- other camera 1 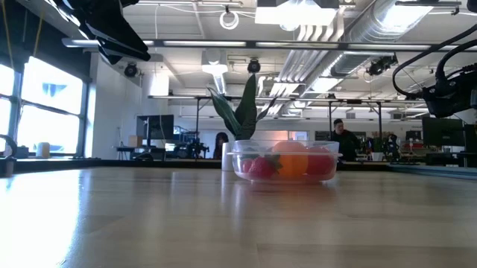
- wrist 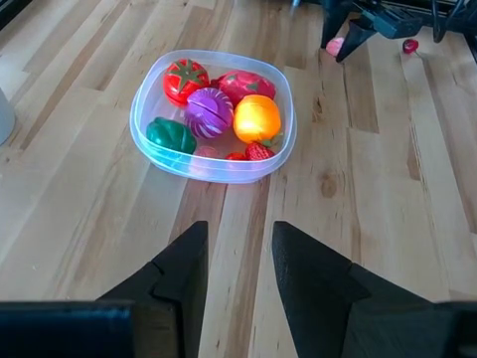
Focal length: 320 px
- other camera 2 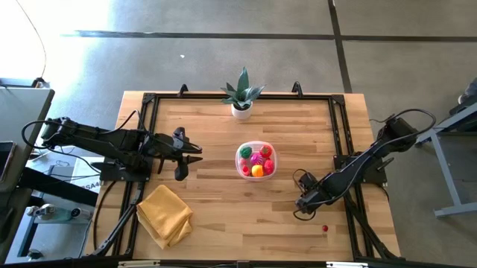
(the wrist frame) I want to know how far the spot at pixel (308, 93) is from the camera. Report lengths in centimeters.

44.0 cm.

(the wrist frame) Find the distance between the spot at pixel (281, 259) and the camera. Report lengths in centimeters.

9.6 cm.

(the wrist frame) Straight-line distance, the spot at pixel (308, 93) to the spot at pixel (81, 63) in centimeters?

30.2 cm.

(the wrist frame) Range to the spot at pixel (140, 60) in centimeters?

42.6 cm.

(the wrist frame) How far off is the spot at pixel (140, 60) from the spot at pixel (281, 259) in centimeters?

40.5 cm.

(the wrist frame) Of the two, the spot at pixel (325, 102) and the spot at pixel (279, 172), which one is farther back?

The spot at pixel (325, 102).

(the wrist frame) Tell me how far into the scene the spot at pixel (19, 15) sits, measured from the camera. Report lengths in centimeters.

44.3 cm.

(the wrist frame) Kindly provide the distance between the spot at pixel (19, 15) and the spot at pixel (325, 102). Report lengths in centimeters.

45.3 cm.

